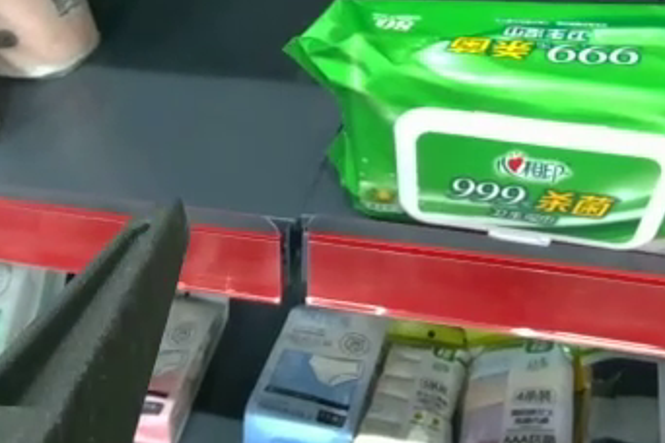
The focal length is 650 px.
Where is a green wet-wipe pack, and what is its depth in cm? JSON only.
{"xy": [547, 117], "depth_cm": 24.9}
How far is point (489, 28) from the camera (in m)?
0.28
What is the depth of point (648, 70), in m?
0.25
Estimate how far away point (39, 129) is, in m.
0.42
